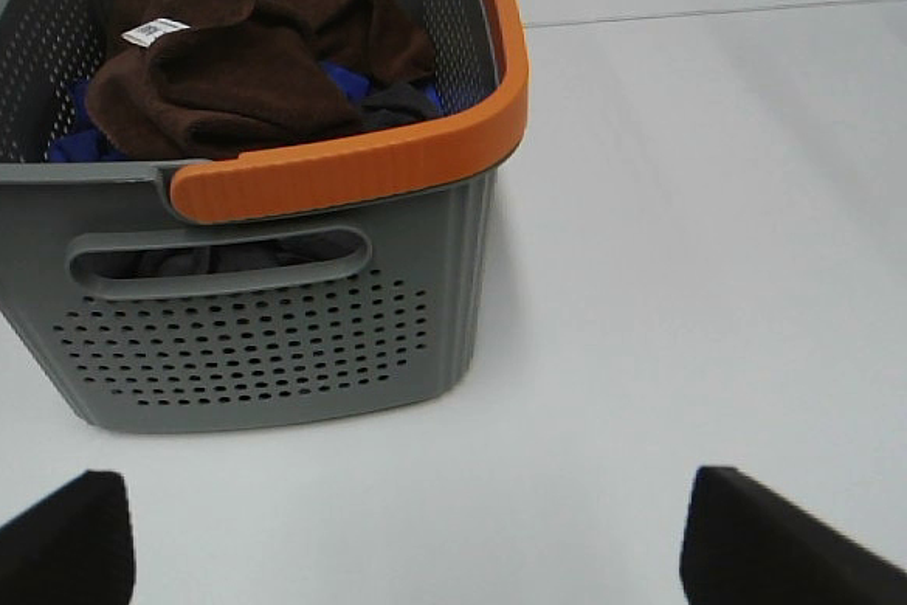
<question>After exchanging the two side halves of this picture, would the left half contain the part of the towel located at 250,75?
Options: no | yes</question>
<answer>no</answer>
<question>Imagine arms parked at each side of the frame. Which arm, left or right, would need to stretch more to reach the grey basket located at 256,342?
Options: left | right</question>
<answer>right</answer>
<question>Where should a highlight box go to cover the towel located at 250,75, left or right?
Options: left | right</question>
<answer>left</answer>
